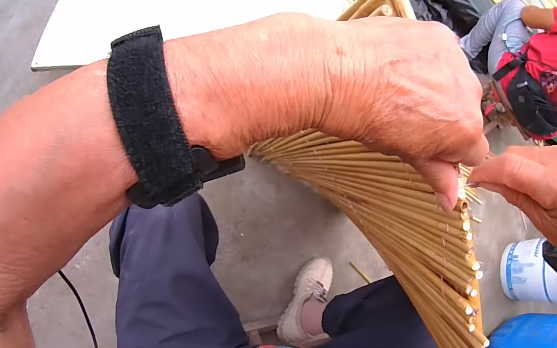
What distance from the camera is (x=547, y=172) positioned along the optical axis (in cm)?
14.9

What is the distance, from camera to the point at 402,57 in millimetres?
130

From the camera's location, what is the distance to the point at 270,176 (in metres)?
0.843

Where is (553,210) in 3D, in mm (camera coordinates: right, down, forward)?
(173, 16, 149)

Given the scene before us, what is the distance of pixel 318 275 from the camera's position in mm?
765

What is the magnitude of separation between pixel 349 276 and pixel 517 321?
0.778m

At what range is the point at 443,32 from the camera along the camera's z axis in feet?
0.459

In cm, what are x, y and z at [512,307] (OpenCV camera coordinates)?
(103.6, 57.0, 106.3)

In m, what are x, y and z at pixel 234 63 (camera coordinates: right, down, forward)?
(-0.017, -0.041, 0.113)

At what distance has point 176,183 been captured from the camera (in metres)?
0.120

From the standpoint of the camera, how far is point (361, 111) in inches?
5.30

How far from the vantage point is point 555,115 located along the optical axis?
804 mm

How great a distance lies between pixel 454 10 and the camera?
1190 millimetres

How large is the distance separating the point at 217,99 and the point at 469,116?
109 millimetres

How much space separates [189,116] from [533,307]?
1.774m
